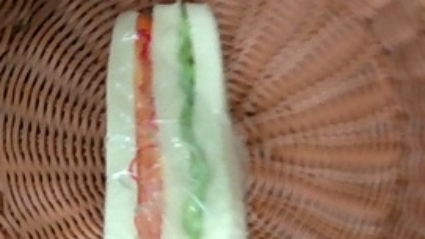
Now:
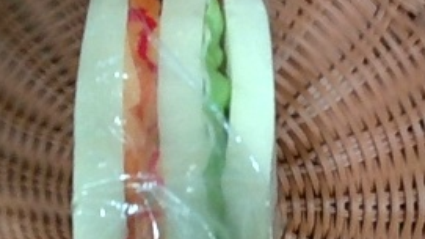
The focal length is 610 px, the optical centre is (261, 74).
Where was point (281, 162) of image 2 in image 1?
[261, 111]
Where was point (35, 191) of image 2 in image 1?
[91, 161]
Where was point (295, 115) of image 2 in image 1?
[268, 76]
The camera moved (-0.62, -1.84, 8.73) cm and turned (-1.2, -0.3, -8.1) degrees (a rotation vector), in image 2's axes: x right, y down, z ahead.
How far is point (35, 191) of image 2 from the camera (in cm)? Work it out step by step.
Same point in image 1: (91, 161)
Lens distortion: small
Without the rotation = (91, 161) rotated by (1.2, 0.3, 8.1) degrees = (85, 123)
Disparity in y = 123 - 191 = -68 px
Pixels from centre = 123 - 74 = 49 px
Depth = (focal length × move down - pixels from centre × move ahead) / disparity = (610 × (-1.84) - 49 × 8.73) / (-68) = (-1122.4 - 427.77) / (-68) = -1550.17 / (-68) = 22.8 cm
